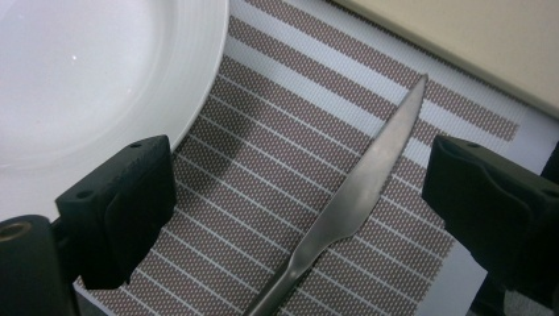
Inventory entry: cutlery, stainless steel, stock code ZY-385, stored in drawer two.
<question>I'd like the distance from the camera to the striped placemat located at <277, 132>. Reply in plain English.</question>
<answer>The striped placemat located at <277, 132> appears at a camera distance of 0.162 m.</answer>
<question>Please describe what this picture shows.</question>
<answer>The picture shows a metal knife lying on a striped brown and white placemat between dark gripper fingers, with part of a white plate at the left and a beige object at the upper right.</answer>
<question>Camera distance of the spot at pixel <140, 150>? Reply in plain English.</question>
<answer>The spot at pixel <140, 150> appears at a camera distance of 0.081 m.</answer>
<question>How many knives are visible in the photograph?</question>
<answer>There is one knife visible.</answer>
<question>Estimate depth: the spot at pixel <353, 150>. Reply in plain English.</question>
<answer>The spot at pixel <353, 150> appears at a camera distance of 0.159 m.</answer>
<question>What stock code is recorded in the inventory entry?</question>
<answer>ZY-385</answer>
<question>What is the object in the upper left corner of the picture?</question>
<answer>It is a round white plate.</answer>
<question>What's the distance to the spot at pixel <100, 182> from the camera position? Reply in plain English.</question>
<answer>The spot at pixel <100, 182> appears at a camera distance of 0.066 m.</answer>
